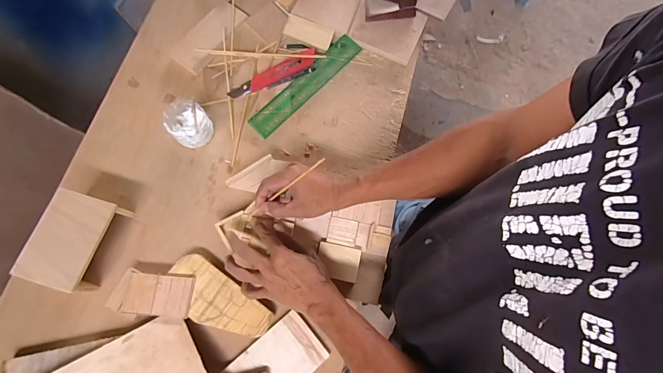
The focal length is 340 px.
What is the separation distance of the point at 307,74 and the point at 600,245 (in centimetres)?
53.0

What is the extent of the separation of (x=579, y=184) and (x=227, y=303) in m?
0.468

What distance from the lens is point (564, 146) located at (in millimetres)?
239

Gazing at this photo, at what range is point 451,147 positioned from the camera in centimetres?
40.2

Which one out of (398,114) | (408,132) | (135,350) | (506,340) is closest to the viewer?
(506,340)

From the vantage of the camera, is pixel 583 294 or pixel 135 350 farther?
pixel 135 350

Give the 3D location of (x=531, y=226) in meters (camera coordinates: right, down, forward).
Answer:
(0.144, 0.029, 0.244)

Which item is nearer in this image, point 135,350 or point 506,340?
point 506,340

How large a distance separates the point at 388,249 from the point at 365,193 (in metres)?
0.125

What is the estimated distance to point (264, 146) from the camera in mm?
600

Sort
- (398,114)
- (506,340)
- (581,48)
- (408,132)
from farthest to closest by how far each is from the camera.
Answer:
(581,48) → (408,132) → (398,114) → (506,340)

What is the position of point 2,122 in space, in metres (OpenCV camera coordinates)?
(-0.633, -0.123, 0.654)

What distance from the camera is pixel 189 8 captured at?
670 mm

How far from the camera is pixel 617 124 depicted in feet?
0.675

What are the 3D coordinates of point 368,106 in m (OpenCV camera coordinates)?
(0.070, -0.150, 0.636)

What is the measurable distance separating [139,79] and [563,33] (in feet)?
6.147

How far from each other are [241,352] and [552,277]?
0.439 metres

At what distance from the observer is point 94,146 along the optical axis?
0.581 m

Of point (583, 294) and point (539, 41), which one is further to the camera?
point (539, 41)

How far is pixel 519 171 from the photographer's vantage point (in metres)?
0.281

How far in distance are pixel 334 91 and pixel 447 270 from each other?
411 mm

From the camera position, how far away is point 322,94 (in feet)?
2.066

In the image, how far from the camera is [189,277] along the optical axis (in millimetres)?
517
